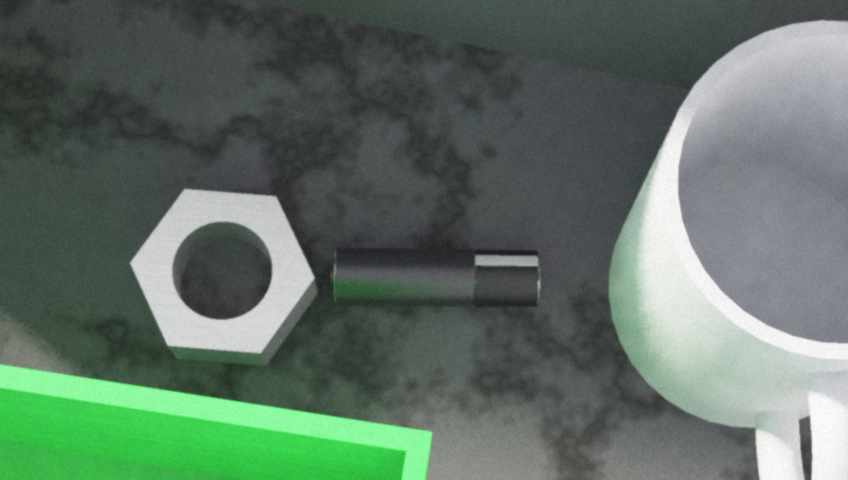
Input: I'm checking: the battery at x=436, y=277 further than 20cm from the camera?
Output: yes
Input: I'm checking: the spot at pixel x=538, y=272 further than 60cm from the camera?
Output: no
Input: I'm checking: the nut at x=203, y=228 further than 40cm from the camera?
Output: yes
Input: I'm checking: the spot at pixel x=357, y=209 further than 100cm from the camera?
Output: no
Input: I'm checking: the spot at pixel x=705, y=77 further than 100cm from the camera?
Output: no
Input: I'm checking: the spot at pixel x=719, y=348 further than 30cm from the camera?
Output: yes
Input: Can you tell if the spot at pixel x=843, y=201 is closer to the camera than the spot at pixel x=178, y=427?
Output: no
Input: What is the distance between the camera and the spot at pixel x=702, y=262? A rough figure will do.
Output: about 52cm
